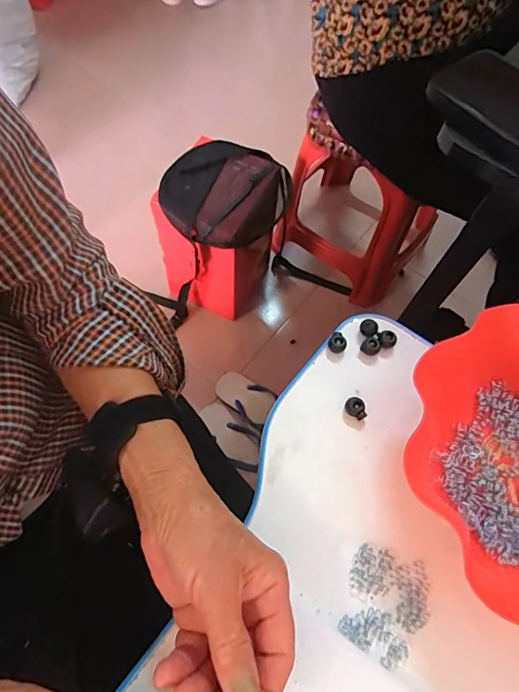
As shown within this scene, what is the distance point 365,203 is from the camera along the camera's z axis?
52.96 inches

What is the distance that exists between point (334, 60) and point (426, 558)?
722 mm

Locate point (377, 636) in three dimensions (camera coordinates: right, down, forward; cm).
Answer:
(7.9, 19.6, 29.6)

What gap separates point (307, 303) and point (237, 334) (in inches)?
8.22

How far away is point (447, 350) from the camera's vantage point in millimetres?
337

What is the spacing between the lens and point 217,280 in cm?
112.6

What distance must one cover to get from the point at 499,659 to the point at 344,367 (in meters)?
0.230

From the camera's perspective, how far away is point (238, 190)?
90.7 cm

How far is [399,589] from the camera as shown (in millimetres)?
312

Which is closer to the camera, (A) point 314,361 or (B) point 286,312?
(A) point 314,361

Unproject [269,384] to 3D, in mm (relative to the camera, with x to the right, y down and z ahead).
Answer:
(22, 91, 1051)

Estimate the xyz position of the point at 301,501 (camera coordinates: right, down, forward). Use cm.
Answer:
(3.1, 11.9, 33.6)

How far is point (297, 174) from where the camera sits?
1029mm

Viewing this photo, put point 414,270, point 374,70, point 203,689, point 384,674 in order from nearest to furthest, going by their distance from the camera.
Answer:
point 203,689
point 384,674
point 374,70
point 414,270

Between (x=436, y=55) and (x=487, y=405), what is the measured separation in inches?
21.91

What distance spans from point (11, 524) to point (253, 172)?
31.06 inches

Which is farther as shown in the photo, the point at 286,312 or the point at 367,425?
the point at 286,312

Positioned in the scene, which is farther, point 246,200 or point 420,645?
point 246,200

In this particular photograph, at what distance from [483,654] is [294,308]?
0.937 m

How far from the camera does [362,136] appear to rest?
2.724ft

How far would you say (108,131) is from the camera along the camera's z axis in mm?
1962

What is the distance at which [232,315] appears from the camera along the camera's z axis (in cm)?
114.1

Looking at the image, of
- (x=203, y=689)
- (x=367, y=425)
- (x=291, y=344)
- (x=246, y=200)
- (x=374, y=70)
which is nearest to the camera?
(x=203, y=689)
